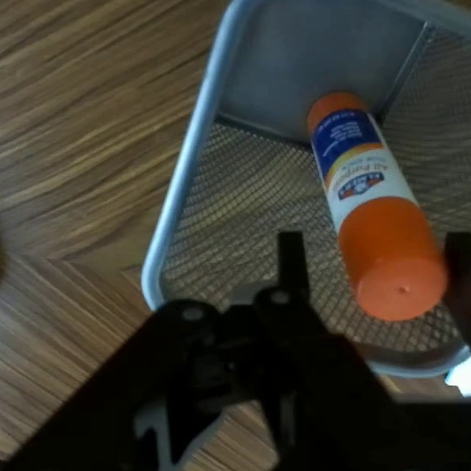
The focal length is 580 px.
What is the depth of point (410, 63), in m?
0.231
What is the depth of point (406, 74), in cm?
23.3
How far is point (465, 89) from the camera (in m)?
0.239
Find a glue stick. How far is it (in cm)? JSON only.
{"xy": [395, 264], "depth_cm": 15.5}
